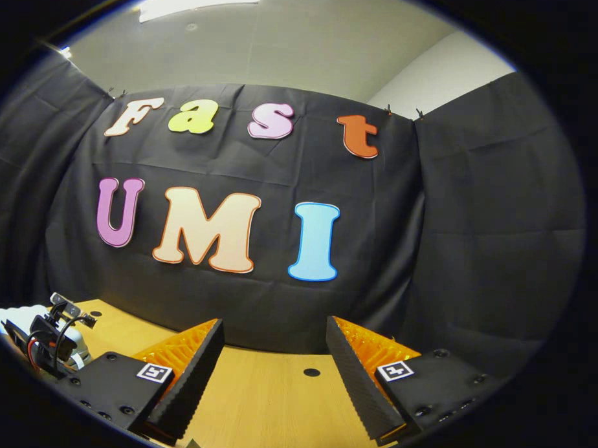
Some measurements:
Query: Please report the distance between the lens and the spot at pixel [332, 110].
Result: Depth: 34.7 in.
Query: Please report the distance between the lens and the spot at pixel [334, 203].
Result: Depth: 30.7 in.
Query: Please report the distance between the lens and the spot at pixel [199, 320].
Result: Depth: 23.8 in.
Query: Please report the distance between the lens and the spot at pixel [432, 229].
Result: Depth: 30.1 in.
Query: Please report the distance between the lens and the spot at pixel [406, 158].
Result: Depth: 34.6 in.
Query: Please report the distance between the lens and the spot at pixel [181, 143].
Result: Depth: 28.4 in.
